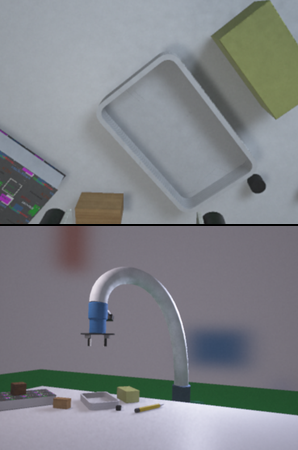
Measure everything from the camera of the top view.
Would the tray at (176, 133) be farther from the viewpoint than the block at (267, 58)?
Yes.
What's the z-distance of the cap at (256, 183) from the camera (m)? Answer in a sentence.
Along the camera's viewing axis, the cap at (256, 183) is 0.34 metres out.
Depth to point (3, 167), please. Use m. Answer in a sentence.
The camera is separated from point (3, 167) by 0.32 metres.
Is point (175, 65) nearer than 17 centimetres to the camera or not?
No.
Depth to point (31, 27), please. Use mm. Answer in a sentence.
The camera sees point (31, 27) at a depth of 306 millimetres.
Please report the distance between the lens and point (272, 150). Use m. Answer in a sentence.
The distance from the camera to point (272, 150) is 0.34 metres.
